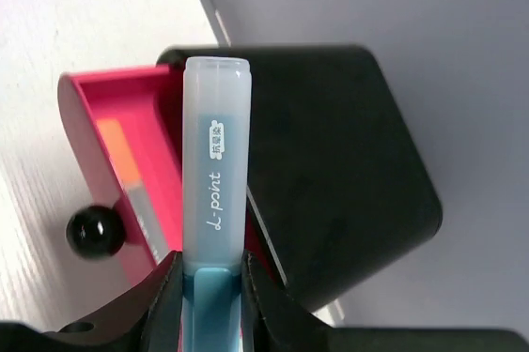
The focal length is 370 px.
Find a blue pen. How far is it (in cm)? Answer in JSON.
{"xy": [216, 102], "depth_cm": 12.7}
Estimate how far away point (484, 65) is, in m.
0.273
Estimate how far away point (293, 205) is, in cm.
22.8
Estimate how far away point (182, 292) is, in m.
0.140
